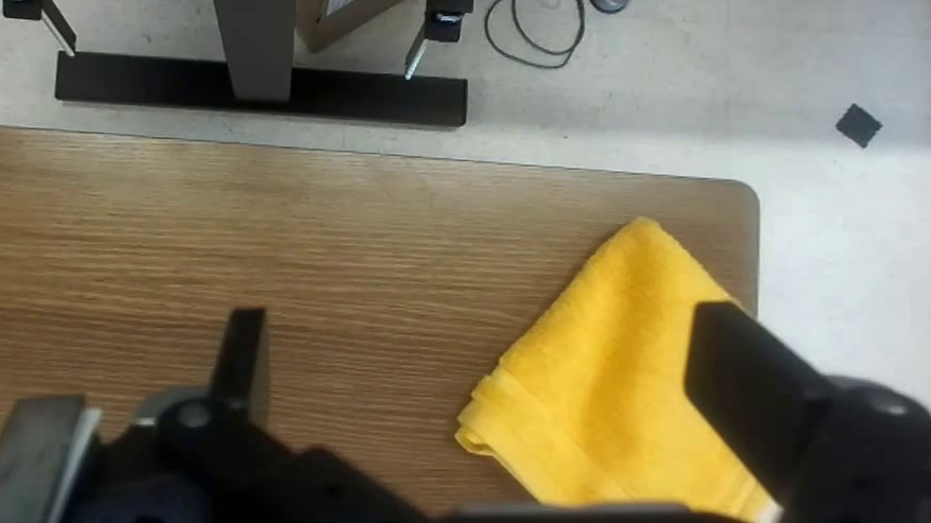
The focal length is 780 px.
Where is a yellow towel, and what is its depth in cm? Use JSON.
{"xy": [584, 417], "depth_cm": 47.3}
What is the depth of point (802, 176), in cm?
129.5
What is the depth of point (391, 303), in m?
0.479
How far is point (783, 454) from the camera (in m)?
0.123
